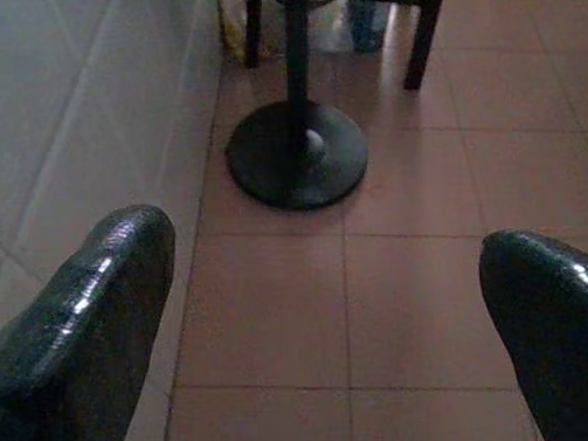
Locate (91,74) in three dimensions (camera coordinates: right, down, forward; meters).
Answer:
(-0.178, -0.129, 0.415)

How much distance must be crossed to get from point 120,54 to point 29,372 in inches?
18.92

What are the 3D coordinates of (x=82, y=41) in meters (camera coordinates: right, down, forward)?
(-0.178, -0.151, 0.396)

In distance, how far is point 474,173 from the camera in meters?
0.935

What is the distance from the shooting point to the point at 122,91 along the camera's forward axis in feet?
1.583

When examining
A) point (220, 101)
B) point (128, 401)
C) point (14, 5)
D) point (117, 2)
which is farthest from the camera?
point (220, 101)

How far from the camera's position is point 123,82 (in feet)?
1.592

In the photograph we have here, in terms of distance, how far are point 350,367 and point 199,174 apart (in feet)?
1.407

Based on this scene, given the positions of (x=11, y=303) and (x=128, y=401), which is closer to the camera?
(x=128, y=401)

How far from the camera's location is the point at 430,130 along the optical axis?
3.239ft

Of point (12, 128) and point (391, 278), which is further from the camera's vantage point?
point (391, 278)

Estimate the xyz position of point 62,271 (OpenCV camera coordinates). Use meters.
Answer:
(-0.035, 0.008, 0.072)

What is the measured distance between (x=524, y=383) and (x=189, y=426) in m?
0.731

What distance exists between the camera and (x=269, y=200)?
2.887 feet

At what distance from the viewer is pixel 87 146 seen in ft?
1.354

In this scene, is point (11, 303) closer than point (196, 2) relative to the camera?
Yes

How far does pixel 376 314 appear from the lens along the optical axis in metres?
0.811

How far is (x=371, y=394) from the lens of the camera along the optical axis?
756 millimetres

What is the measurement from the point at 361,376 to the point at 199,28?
653 mm

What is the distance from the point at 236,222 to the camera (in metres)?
0.880

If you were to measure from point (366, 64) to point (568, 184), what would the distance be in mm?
498

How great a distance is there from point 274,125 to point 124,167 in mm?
494

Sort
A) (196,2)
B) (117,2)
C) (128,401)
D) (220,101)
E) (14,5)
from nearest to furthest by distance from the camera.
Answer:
(128,401) < (14,5) < (117,2) < (196,2) < (220,101)
